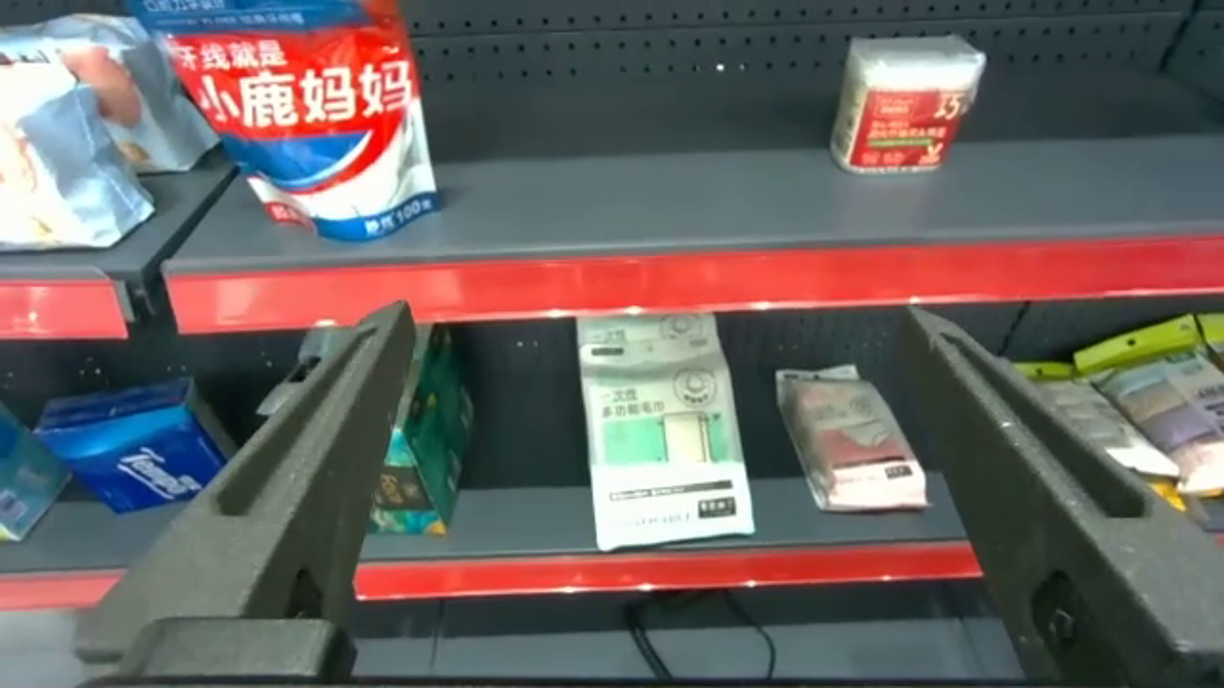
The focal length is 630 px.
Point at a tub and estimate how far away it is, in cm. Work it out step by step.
Position in the image: (905, 106)
Edge pixels: (908, 37), (908, 171)
Size in pixels = 171 - 37 = 134 px
True size ≈ 9.7 cm
Distance from the camera = focal length × true size / size in pixels = 630 × 9.7 / 134 = 45.6 cm
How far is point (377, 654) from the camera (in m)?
1.003
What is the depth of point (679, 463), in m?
0.719
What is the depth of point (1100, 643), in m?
0.074
